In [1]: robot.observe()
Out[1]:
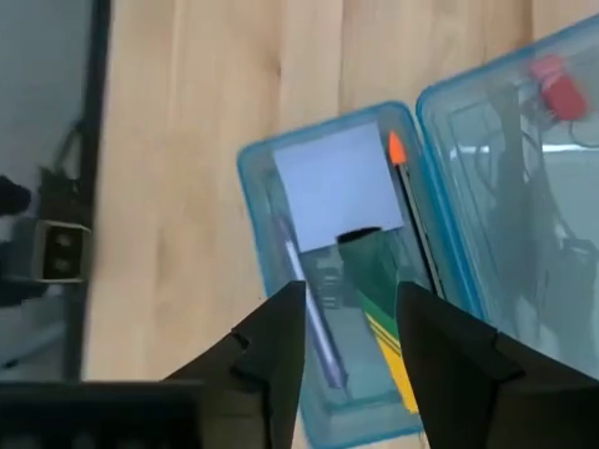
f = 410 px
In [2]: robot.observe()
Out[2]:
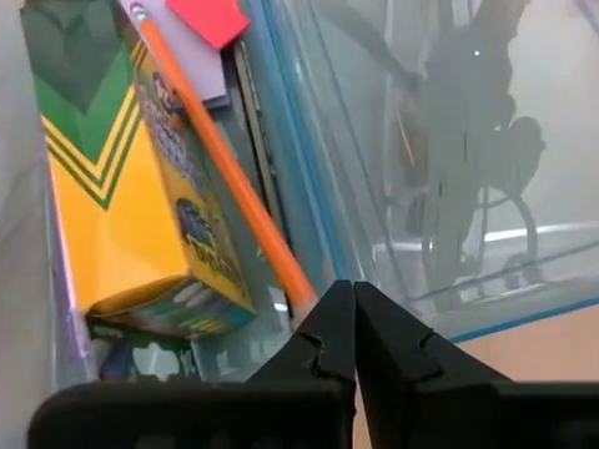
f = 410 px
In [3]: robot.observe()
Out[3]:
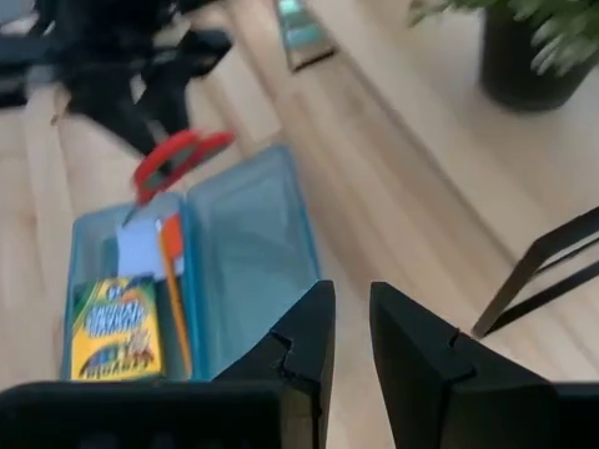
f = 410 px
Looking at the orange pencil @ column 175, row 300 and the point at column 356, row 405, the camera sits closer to the point at column 356, row 405.
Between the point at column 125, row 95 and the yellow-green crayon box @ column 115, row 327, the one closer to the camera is the point at column 125, row 95.
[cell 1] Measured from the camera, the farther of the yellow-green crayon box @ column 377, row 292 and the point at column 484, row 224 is the point at column 484, row 224.
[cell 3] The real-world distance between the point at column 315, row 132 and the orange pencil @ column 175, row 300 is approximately 249 millimeters.
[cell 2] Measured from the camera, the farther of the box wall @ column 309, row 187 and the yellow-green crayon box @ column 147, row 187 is the box wall.
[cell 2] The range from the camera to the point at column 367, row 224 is 170 millimeters.
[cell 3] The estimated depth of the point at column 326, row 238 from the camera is 424 millimeters.
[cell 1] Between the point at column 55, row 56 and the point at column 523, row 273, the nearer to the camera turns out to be the point at column 523, row 273.
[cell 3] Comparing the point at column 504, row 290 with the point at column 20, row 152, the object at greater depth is the point at column 20, row 152.
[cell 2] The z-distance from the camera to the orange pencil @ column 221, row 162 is 163 millimeters.
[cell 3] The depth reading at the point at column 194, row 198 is 478 millimeters.
